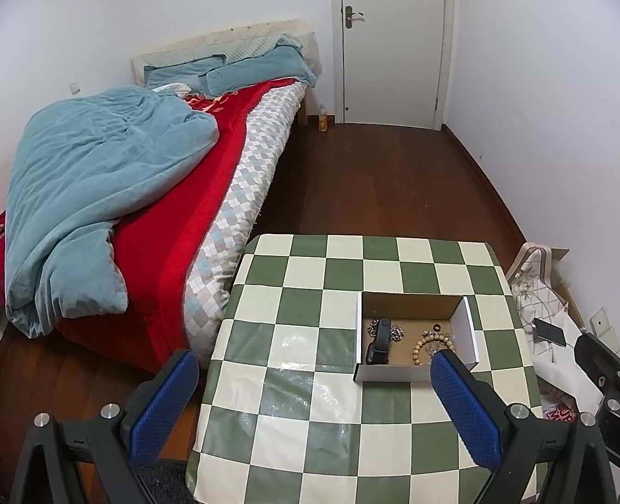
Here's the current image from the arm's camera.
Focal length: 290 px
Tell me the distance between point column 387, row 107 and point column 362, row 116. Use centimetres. 23.8 centimetres
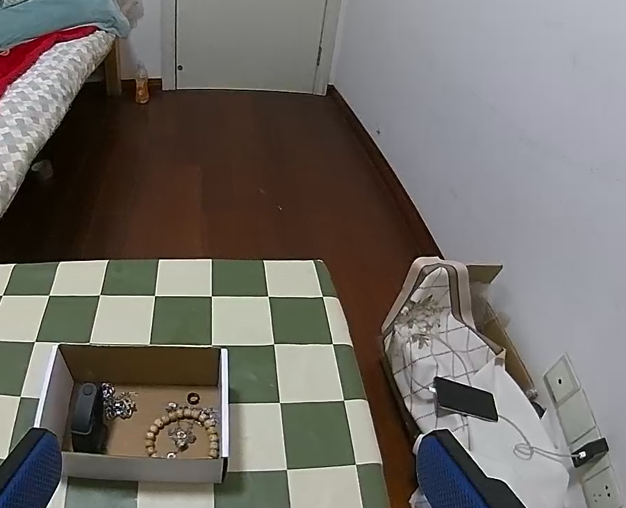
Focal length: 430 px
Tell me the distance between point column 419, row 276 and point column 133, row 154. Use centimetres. 130.6 centimetres
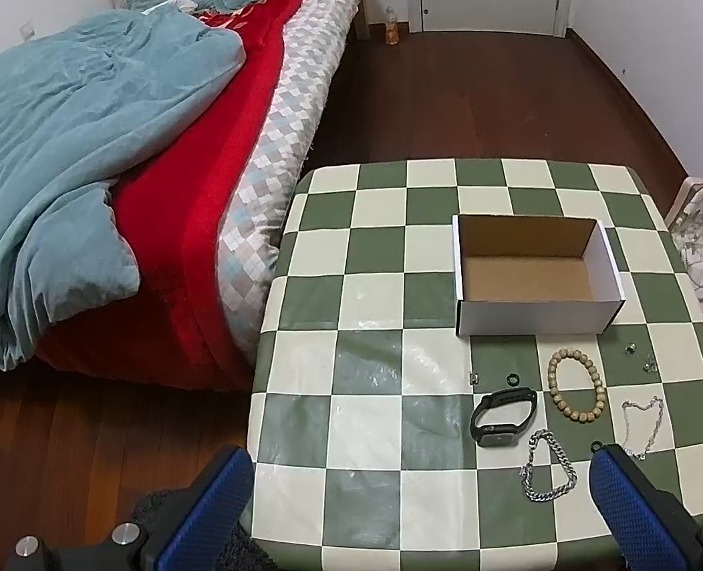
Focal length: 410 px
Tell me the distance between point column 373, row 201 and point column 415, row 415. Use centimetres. 32.3 centimetres
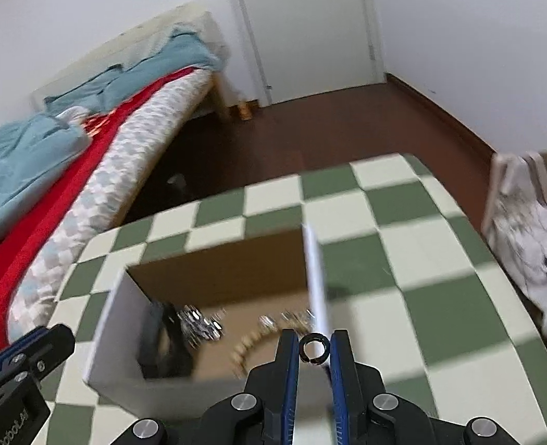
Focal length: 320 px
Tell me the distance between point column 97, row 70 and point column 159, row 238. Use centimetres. 219.9 centimetres
